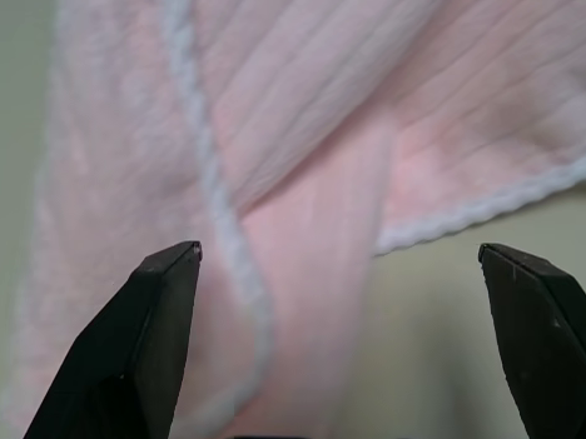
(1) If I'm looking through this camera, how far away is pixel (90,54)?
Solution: 14.6 centimeters.
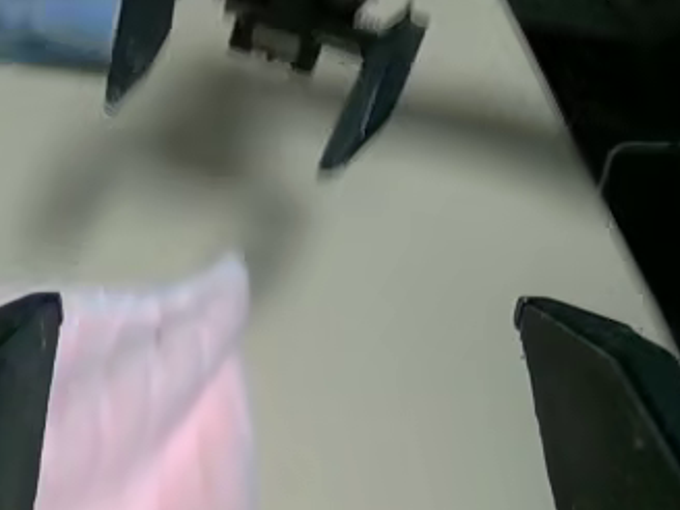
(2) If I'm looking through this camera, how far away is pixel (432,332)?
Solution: 34.8 centimeters.
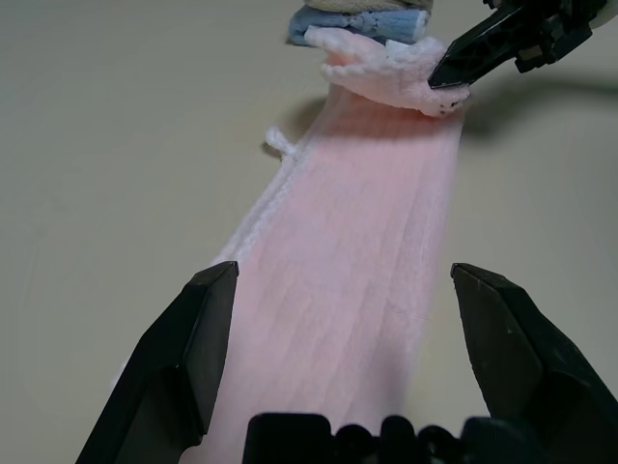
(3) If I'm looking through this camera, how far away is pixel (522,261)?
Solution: 23.9 centimeters.
